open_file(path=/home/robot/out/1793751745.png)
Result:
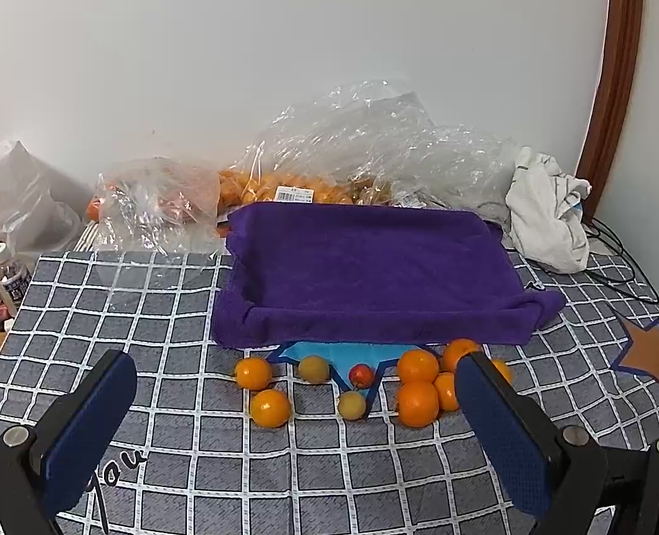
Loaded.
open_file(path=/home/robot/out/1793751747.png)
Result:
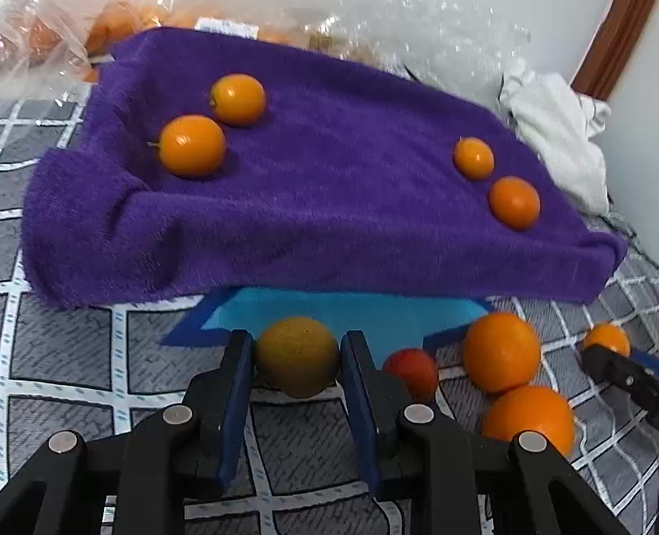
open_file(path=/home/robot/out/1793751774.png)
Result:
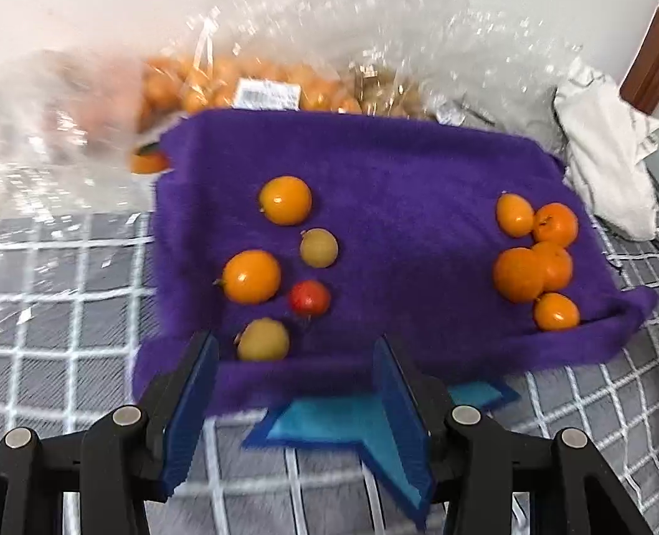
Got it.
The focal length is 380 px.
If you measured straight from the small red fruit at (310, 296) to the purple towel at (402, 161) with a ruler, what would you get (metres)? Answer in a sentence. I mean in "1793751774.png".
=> The actual distance between the small red fruit at (310, 296) and the purple towel at (402, 161) is close to 0.168 m.
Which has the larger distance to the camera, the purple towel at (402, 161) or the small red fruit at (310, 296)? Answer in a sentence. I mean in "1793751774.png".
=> Of the purple towel at (402, 161) and the small red fruit at (310, 296), the more distant from the viewpoint is the purple towel.
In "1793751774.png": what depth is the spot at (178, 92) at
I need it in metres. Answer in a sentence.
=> The camera is separated from the spot at (178, 92) by 0.309 m.
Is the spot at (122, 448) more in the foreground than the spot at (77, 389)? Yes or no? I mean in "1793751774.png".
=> yes
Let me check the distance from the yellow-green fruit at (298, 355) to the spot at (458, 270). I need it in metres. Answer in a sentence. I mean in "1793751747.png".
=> Going straight from the yellow-green fruit at (298, 355) to the spot at (458, 270) covers 0.103 m.
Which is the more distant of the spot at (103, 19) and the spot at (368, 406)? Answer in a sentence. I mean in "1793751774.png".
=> Depth comparison of the spot at (103, 19) and the spot at (368, 406): the farther is the spot at (103, 19).
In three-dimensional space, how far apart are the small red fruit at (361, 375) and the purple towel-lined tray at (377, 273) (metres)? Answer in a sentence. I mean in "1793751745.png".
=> The distance from the small red fruit at (361, 375) to the purple towel-lined tray at (377, 273) is 0.164 m.
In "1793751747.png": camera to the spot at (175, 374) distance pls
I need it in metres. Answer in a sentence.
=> The camera is separated from the spot at (175, 374) by 0.120 m.
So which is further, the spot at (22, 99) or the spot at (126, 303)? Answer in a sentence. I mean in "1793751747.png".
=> Of the spot at (22, 99) and the spot at (126, 303), the camera is farther from the spot at (22, 99).
